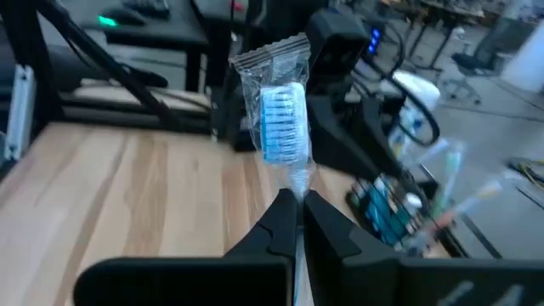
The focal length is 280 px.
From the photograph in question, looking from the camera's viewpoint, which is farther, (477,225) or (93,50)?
(477,225)

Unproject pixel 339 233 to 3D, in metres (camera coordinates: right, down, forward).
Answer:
(0.017, 0.020, 0.069)

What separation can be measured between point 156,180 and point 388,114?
38.0 cm

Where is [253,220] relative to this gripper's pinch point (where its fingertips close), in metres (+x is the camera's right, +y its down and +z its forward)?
(-0.041, 0.092, 0.345)

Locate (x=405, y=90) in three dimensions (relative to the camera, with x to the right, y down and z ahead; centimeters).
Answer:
(13.5, -6.3, 27.6)

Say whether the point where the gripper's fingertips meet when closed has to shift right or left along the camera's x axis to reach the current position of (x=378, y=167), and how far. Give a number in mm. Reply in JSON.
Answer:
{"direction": "right", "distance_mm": 75}

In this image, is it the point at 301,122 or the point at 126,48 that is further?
the point at 126,48

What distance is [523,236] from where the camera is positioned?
6.570 feet

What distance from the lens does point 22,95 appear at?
0.451 m

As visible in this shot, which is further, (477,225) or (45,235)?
(477,225)

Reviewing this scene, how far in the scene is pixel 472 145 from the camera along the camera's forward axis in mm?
3030

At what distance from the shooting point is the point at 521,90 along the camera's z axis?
432.5cm

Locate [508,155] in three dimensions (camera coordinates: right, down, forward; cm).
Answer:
(262.8, 1.6, 303.1)

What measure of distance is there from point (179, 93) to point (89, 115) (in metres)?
0.220

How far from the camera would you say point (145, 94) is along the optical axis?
0.523 m

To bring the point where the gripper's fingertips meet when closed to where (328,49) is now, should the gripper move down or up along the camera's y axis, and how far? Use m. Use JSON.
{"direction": "up", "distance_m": 0.105}

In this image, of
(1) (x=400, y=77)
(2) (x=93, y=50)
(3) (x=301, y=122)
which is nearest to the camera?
(3) (x=301, y=122)

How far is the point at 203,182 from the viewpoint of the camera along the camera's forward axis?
1.622 ft

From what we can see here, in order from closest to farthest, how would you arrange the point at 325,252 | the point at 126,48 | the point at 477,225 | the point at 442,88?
the point at 325,252 → the point at 126,48 → the point at 477,225 → the point at 442,88

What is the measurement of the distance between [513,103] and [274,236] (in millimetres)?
5562

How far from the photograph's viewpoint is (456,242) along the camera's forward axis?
498mm

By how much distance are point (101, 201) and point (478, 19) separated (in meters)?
5.706

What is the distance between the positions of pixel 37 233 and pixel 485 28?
5.798 metres

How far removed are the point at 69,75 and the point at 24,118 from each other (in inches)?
8.49

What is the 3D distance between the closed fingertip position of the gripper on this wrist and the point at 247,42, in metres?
0.270

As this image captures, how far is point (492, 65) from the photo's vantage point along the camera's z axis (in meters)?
3.919

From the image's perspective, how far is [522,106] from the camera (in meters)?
4.131
